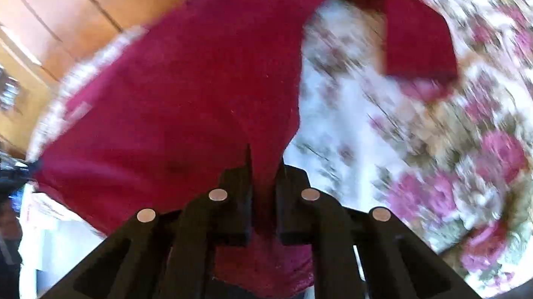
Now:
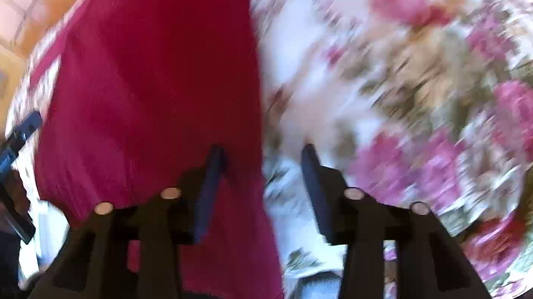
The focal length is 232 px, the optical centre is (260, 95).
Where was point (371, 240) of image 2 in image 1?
on the gripper
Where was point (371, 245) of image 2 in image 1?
on the gripper
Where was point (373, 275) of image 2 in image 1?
on the gripper
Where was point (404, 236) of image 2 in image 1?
on the gripper
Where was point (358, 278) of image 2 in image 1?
on the gripper
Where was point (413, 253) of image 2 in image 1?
on the gripper
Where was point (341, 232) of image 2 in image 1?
on the gripper
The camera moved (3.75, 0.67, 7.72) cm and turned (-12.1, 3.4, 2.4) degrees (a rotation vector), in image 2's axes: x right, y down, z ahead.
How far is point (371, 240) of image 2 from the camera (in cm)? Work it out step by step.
Same point in image 1: it moves with the camera, so can't triangulate
Depth ≈ 5.1 cm
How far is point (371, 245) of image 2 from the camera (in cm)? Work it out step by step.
Same point in image 1: it moves with the camera, so can't triangulate
Depth ≈ 4.9 cm
